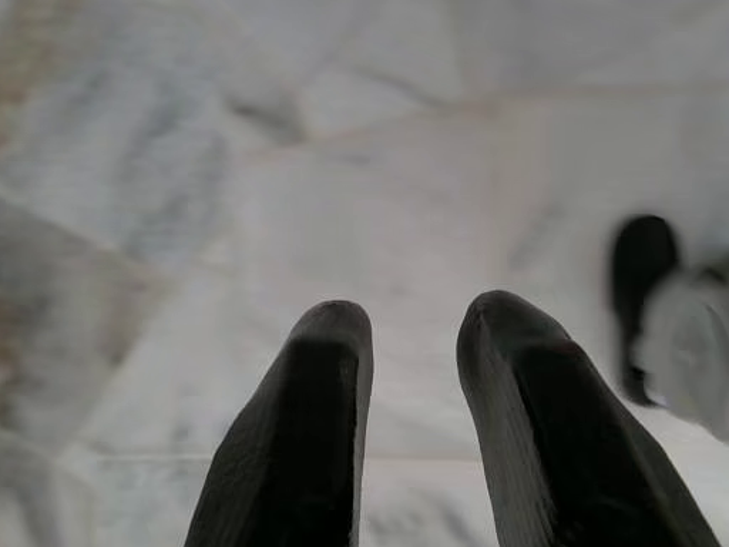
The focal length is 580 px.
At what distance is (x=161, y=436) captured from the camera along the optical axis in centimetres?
80.1

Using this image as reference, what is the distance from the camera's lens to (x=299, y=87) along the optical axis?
71.2 centimetres

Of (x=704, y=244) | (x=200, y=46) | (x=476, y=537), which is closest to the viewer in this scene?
(x=704, y=244)

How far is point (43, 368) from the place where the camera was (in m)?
0.851

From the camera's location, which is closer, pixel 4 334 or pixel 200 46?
pixel 200 46

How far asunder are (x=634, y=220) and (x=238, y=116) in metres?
0.482

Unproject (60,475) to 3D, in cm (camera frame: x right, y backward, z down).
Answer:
(-44.5, -85.5, 29.5)

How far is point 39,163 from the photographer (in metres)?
0.826

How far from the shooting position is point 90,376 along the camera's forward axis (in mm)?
829

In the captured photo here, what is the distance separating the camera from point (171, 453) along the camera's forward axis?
2.618 feet

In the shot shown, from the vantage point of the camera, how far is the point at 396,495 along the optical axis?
69.4cm

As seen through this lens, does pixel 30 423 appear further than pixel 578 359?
Yes

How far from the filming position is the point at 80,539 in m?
0.852

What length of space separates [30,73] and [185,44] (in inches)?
9.49

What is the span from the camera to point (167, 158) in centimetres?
77.2

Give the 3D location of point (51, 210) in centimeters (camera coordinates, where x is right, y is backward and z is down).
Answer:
(-44.0, -82.7, -8.9)

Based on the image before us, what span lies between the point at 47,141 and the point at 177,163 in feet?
0.679

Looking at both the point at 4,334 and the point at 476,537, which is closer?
the point at 476,537

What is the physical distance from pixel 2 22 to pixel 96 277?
38.0 centimetres

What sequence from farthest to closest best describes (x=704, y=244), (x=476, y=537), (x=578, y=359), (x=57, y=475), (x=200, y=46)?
(x=57, y=475), (x=200, y=46), (x=476, y=537), (x=704, y=244), (x=578, y=359)

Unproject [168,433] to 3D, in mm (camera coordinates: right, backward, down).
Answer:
(-267, -798, 219)

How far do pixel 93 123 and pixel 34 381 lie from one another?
0.384 m

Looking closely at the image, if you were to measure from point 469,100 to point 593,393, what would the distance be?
2.004 ft
